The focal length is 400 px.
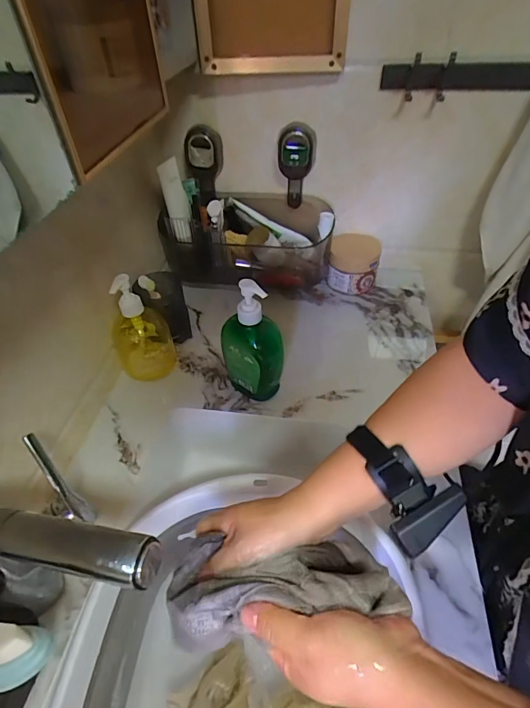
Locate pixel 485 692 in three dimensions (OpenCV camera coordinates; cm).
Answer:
(12.8, 19.7, 23.1)

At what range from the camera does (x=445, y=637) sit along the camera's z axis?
378mm

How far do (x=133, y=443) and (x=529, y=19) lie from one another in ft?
2.42

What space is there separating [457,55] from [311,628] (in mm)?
645

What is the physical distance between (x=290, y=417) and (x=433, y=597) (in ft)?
0.87

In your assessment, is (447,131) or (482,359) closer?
(482,359)

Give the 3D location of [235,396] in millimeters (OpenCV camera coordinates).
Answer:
(-45, 64, 595)

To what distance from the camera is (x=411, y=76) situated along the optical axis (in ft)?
1.77

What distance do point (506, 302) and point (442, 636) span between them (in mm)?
319

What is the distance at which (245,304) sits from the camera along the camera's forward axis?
1.632 feet

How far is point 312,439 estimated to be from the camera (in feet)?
1.88

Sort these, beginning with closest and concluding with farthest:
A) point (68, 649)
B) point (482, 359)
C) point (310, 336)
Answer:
1. point (482, 359)
2. point (68, 649)
3. point (310, 336)

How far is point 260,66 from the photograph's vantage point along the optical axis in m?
0.58

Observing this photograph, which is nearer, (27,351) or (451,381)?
(451,381)

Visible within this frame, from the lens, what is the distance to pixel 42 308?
0.53m

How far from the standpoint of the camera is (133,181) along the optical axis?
2.028 feet

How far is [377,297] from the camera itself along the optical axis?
29.34 inches

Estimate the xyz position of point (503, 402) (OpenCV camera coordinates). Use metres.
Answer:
(0.187, 0.038, 0.311)

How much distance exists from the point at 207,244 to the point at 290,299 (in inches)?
7.08

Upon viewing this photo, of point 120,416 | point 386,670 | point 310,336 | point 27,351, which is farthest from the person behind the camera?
point 310,336

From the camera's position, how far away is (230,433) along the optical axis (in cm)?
59.7

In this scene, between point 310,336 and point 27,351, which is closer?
point 27,351

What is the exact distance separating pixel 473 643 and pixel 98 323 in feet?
1.92
